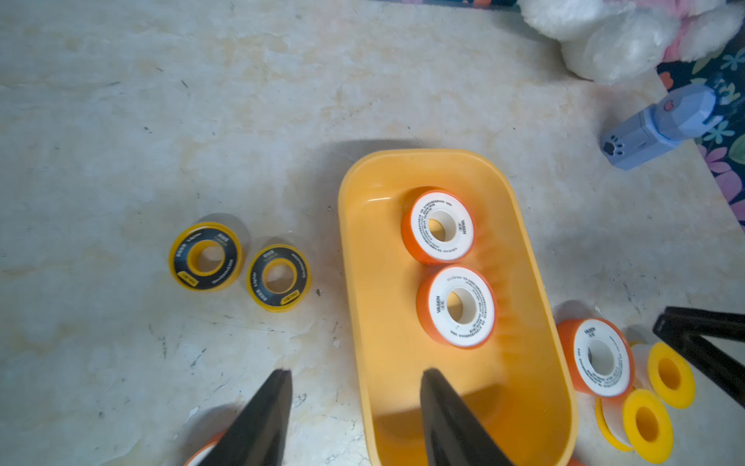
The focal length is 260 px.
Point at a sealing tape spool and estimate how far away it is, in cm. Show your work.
Position in the image: (438, 206)
Edge pixels: (433, 190), (441, 263)
Span in the image = sqrt((441 - 433)**2 + (263 - 190)**2) = 73 px
Physical span ~ 6.9 cm
Depth = focal length * physical span / span in the image = 260 * 6.9 / 73 = 24.6 cm
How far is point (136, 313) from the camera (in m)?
0.214
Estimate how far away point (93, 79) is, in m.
0.260
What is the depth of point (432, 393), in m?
0.085
